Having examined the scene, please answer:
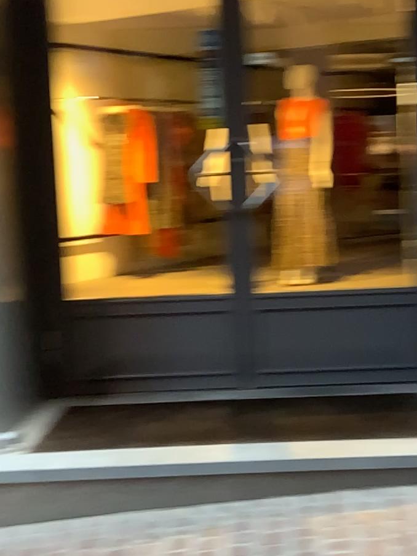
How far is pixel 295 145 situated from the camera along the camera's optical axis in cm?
461

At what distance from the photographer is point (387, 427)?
159 inches

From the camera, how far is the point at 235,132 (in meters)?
4.63

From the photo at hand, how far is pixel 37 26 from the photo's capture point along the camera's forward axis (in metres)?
4.65

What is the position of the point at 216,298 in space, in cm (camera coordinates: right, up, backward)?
(4, -10, -473)

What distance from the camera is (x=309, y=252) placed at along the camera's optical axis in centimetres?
472

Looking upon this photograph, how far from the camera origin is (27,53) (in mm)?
4632

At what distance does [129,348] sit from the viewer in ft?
15.7

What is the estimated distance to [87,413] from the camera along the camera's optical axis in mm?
4542

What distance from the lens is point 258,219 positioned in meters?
4.69
